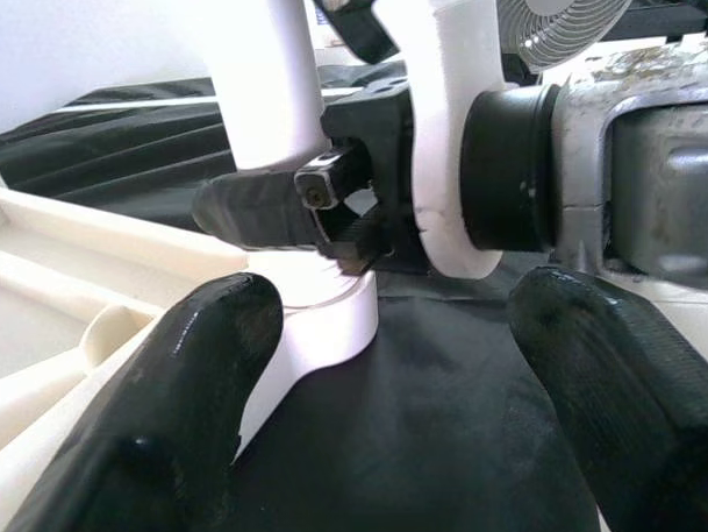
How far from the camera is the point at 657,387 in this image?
2.41 inches

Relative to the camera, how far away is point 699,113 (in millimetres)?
81

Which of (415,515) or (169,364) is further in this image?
(415,515)

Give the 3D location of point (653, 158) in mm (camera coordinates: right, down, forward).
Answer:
(55, -20, 87)

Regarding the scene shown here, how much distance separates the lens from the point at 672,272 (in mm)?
90

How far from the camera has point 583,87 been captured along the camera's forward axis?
9.6 centimetres

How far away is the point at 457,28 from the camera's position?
0.099m

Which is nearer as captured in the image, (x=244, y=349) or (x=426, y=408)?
(x=244, y=349)

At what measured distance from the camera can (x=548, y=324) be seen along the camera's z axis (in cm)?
8.4

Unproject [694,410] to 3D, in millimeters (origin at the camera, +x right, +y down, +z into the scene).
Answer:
(41, 17, 57)

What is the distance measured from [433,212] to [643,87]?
4.7cm

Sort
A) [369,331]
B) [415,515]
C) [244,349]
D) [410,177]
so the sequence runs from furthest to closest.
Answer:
1. [369,331]
2. [415,515]
3. [410,177]
4. [244,349]

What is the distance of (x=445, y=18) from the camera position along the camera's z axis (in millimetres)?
95

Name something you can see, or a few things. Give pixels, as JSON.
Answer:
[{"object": "fan", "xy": [556, 16]}]

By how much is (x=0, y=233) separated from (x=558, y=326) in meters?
0.380

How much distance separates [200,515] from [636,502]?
0.197 ft

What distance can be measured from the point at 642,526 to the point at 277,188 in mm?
107

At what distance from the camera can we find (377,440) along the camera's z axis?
18.6cm
